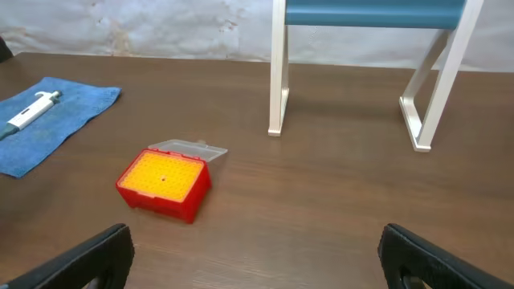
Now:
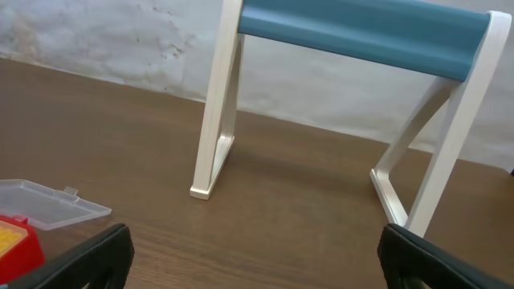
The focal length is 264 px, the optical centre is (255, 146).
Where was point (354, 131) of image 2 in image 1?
[388, 63]
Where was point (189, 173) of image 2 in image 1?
[265, 120]
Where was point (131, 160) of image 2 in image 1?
[224, 118]
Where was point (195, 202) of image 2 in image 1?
[272, 139]
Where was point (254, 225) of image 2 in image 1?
[312, 148]
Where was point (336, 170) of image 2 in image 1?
[371, 102]
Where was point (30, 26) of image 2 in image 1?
[121, 28]
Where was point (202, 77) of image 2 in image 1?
[254, 41]
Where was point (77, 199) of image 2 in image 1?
[206, 146]
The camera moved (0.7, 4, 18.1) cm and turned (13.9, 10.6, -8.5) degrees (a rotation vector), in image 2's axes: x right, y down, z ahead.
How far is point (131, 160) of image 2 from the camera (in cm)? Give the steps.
In image 1: (224, 118)
Lens distortion: small
With the camera's turn undone = (224, 118) rotated by (-13.9, -10.6, 8.5) degrees = (173, 174)
Shift in x = 173 - 131 = 42 px
Pixels from centre = 173 - 255 = -82 px
Depth = (focal length * move right - pixels from centre * move ahead) / shift = (264 * 0.7 - (-82) * 18.1) / 42 = (184.8 - (-1484.2)) / 42 = 1669 / 42 = 39.7 cm
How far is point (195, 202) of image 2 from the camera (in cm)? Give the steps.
In image 1: (272, 139)
Lens distortion: small
With the camera's turn undone = (272, 139) rotated by (-13.9, -10.6, 8.5) degrees = (219, 203)
Shift in x = 219 - 195 = 24 px
Pixels from centre = 219 - 255 = -36 px
Depth = (focal length * move right - pixels from centre * move ahead) / shift = (264 * 0.7 - (-36) * 18.1) / 24 = (184.8 - (-651.6)) / 24 = 836.4 / 24 = 34.9 cm
